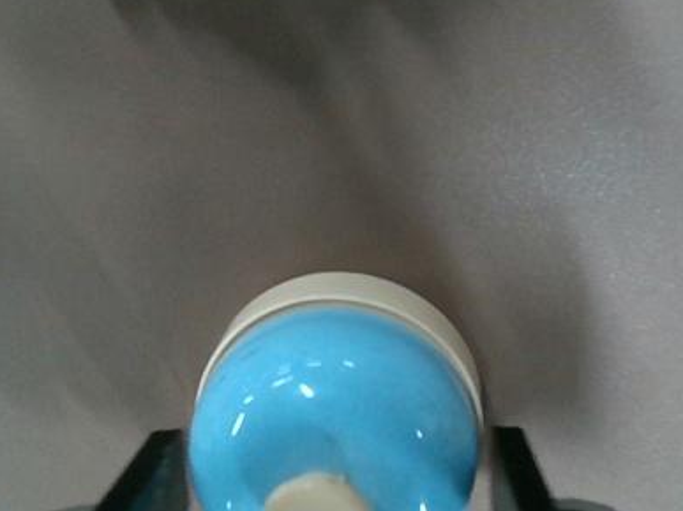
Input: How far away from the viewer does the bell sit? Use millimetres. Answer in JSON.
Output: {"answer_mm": 117}
